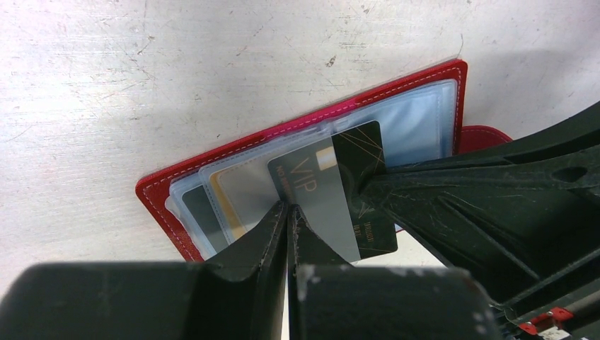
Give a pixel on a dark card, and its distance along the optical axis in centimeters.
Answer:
(358,170), 15.3 centimeters

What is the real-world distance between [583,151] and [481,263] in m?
0.059

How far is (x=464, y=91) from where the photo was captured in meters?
0.154

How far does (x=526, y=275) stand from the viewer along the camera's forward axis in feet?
0.412

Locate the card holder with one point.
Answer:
(152, 197)

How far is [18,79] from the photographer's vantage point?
0.312ft

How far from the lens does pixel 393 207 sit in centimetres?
15.1

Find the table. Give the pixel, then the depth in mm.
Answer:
(141, 85), 108 mm

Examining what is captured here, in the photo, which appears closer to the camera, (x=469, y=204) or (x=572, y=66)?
(x=469, y=204)

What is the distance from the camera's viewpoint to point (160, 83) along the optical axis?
0.358ft

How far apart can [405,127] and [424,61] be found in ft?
0.102

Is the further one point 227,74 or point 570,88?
point 570,88

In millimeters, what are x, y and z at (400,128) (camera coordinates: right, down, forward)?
(50, -22, 151)

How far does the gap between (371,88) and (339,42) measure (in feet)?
0.091

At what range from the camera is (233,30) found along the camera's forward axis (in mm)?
107

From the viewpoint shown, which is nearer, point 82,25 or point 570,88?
point 82,25

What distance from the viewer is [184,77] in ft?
0.363

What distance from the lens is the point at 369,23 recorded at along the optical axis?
0.398 feet

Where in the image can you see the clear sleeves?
(417, 120)

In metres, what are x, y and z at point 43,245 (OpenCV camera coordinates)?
(-0.109, 0.031, 0.130)

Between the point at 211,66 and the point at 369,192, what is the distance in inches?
3.65
